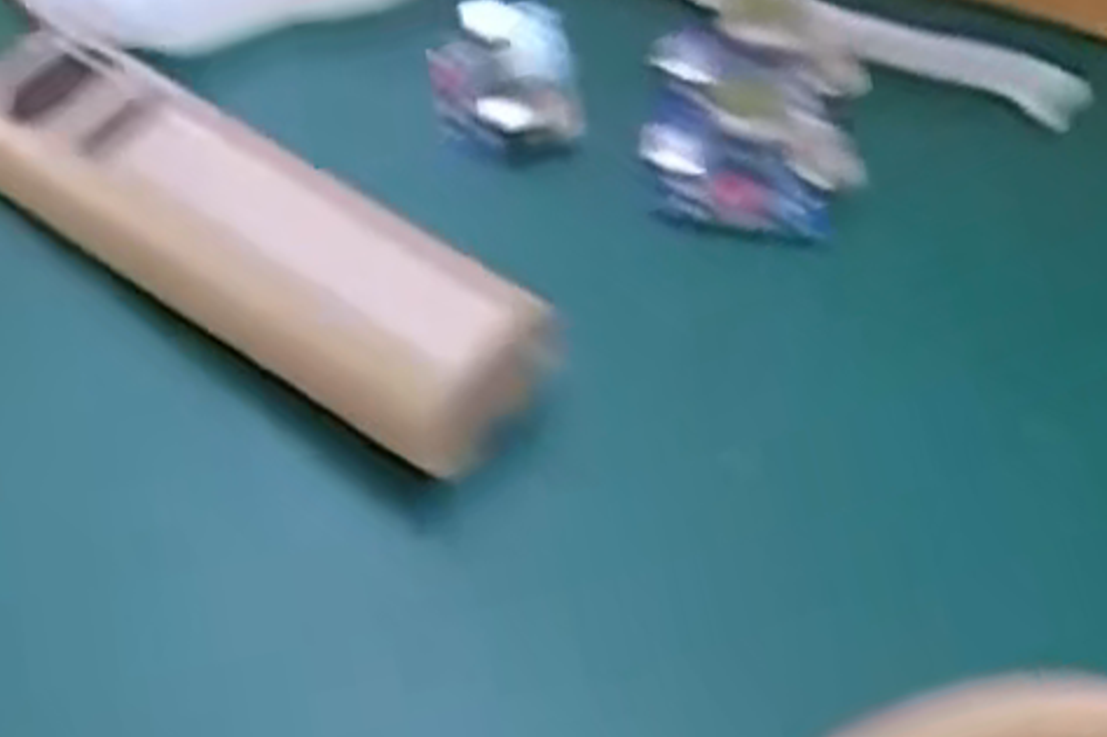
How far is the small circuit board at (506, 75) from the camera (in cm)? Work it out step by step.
Opposite edges: (508, 0), (508, 154)
Actual span ≈ 2.7 cm
Span in the image = 154 - 0 = 154 px
Focal length ≈ 1740 px
Distance = focal length · actual span / span in the image = 1740 · 2.7 / 154 = 30.5 cm
